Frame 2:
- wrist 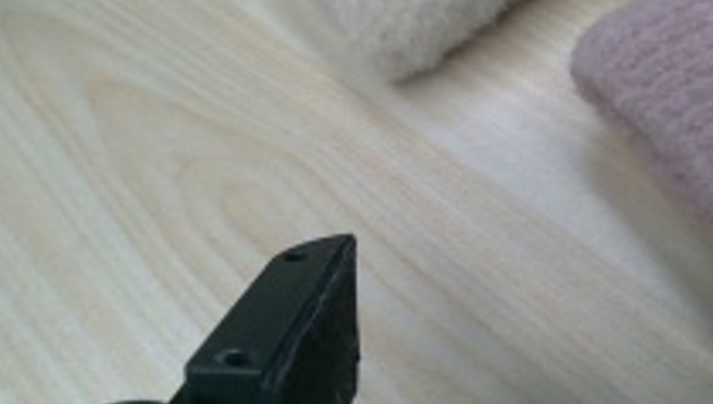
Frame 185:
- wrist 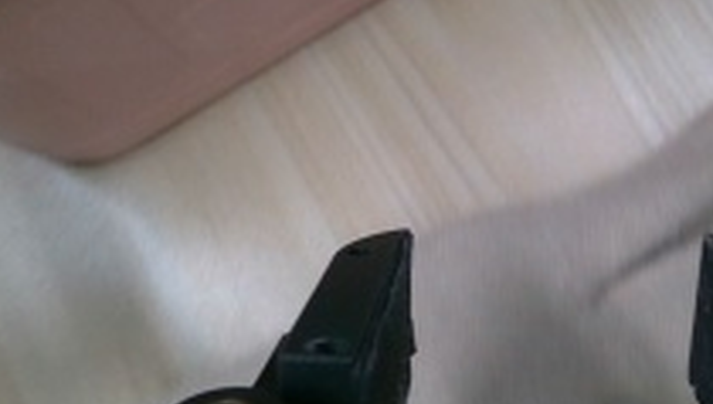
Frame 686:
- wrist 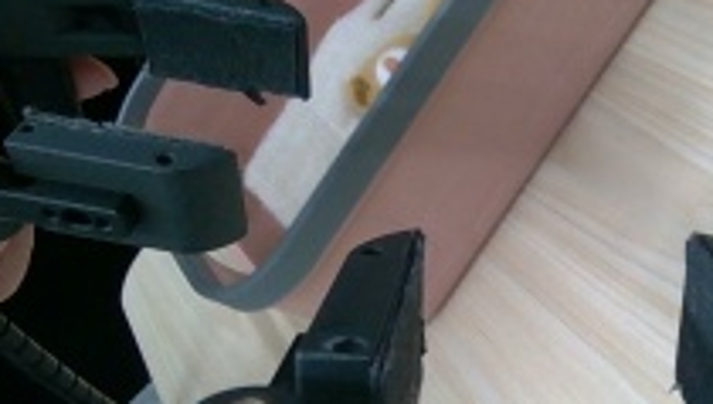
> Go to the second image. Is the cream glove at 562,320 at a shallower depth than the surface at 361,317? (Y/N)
N
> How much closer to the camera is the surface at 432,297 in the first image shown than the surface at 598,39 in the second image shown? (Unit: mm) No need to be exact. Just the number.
36
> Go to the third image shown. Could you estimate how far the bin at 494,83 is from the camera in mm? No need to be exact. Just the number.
263
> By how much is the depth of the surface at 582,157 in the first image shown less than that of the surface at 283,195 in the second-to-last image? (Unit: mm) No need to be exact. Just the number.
43
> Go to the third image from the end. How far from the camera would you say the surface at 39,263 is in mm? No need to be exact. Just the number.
173
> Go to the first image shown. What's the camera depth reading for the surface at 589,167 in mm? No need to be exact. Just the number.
136
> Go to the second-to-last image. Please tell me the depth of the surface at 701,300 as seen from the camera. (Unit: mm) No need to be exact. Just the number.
95
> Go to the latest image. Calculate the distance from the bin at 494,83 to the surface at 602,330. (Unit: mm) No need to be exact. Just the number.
97
